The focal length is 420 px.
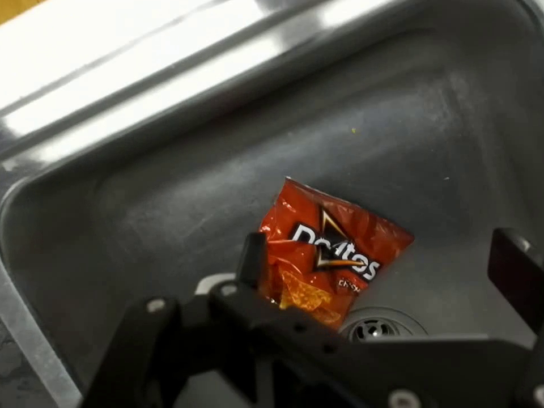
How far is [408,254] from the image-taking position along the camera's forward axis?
0.371m

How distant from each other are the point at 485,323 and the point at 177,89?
1.099 ft

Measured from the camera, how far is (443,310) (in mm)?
378

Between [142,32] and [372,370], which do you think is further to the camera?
[142,32]

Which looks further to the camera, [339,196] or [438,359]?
[339,196]

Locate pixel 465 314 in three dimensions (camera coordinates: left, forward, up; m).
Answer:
(-0.180, 0.376, -0.103)

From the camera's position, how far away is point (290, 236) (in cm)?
34.6

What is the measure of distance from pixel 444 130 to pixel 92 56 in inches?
10.27

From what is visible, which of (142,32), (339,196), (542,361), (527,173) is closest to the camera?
(542,361)

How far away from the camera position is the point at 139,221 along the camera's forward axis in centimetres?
37.7

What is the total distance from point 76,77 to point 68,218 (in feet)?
0.393

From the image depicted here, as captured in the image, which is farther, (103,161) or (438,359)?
(103,161)

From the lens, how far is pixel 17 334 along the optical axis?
0.273 metres

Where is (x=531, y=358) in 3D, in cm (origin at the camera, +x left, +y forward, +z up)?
(-4.9, 7.6, -2.9)

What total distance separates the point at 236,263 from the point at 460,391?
313 millimetres

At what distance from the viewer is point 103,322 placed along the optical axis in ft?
1.060

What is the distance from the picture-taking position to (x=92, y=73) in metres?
0.239

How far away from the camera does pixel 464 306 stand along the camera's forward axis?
0.374m

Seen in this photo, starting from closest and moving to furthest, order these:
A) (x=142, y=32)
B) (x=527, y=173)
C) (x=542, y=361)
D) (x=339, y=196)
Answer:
(x=542, y=361)
(x=142, y=32)
(x=527, y=173)
(x=339, y=196)

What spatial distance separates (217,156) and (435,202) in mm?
193

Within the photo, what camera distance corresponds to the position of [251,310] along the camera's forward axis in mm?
106

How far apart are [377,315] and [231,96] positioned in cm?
24.7

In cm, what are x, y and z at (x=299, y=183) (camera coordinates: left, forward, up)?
(-2.4, 35.6, 1.8)
